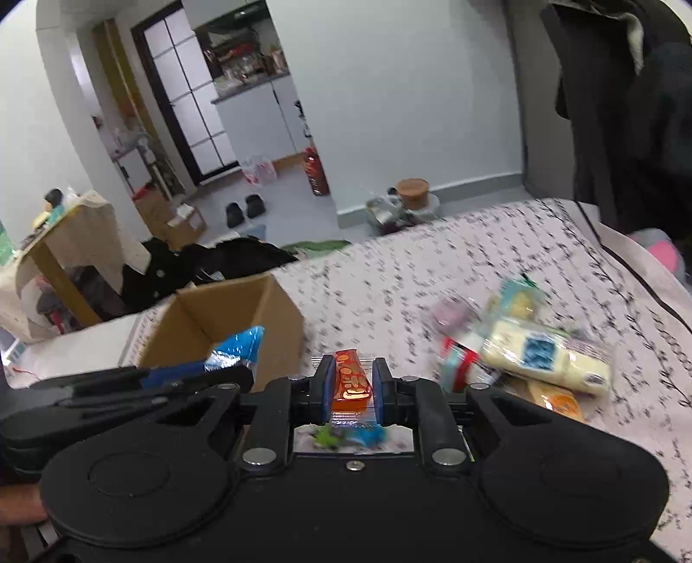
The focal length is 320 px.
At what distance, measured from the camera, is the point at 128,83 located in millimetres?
2066

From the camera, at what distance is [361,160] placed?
4.347 ft

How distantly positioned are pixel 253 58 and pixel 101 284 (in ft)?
6.776

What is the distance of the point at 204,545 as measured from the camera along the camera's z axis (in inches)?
1.27

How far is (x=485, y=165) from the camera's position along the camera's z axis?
4.342 ft

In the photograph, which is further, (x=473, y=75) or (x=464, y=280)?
(x=473, y=75)

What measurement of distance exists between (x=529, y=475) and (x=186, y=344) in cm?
41.5

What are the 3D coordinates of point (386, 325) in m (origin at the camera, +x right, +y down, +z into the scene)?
(0.036, 0.045, 0.364)

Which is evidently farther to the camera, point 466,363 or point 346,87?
point 346,87

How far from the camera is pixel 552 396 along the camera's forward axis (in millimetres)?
218

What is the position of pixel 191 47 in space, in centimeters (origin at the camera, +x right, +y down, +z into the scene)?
(-148.1, -216.6, 206.5)

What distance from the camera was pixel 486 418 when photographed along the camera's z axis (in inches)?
2.74

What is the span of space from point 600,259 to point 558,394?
189 millimetres

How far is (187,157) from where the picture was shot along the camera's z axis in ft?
9.008

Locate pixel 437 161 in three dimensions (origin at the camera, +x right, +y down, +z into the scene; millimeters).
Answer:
(364, -545, 1323)

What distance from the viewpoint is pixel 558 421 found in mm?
61

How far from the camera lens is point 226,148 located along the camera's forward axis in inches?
108.31

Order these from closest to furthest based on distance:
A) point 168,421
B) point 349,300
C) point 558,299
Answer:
point 168,421
point 558,299
point 349,300

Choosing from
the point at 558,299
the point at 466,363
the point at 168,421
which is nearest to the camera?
the point at 168,421

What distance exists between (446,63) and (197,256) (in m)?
1.413

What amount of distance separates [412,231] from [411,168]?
0.984 metres

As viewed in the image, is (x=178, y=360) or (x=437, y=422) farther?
(x=178, y=360)

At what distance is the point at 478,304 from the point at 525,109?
4.098ft
